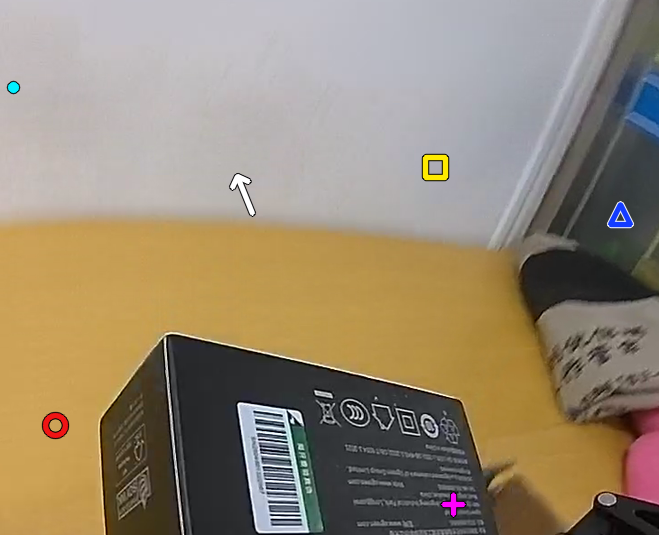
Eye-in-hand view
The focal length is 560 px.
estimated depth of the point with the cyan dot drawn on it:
48.7 centimetres
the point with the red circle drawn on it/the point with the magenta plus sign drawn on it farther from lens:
the point with the red circle drawn on it
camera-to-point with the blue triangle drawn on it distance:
90.2 centimetres
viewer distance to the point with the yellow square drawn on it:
82.2 centimetres
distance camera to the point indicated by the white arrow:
68.3 centimetres
